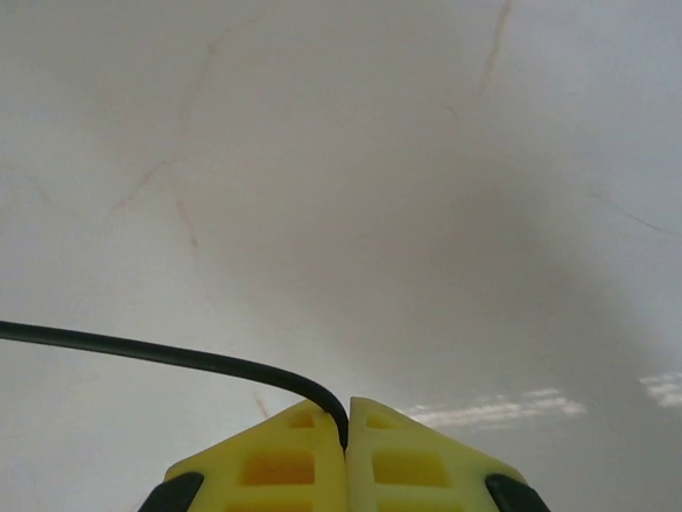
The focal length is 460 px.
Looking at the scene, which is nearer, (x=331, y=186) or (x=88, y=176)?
(x=331, y=186)

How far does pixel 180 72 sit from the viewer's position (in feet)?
0.595

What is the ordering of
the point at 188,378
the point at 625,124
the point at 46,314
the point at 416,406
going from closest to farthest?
the point at 625,124, the point at 416,406, the point at 188,378, the point at 46,314

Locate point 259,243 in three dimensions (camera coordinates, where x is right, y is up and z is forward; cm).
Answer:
(-3.2, 0.5, 17.9)

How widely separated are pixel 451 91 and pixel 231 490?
0.135 metres

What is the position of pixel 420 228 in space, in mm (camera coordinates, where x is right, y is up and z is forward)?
(28, 10, 159)

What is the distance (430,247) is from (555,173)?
0.151 ft

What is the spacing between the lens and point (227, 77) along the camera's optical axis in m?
0.175

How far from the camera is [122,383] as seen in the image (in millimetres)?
208

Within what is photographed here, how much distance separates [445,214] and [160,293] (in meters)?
0.124

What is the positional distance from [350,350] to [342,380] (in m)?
0.013

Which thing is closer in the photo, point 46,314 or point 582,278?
point 582,278

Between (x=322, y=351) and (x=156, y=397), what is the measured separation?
8.4 centimetres

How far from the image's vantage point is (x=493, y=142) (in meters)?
0.149

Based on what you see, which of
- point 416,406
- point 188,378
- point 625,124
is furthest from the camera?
point 188,378

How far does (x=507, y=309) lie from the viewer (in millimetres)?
153

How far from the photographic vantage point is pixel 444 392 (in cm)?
16.3

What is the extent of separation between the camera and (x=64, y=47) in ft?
0.647

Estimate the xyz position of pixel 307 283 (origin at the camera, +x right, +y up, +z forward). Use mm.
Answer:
(-13, -11, 175)

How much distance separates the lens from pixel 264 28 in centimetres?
16.9

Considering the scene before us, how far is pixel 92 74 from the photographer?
0.194m

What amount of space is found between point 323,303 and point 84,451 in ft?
0.489
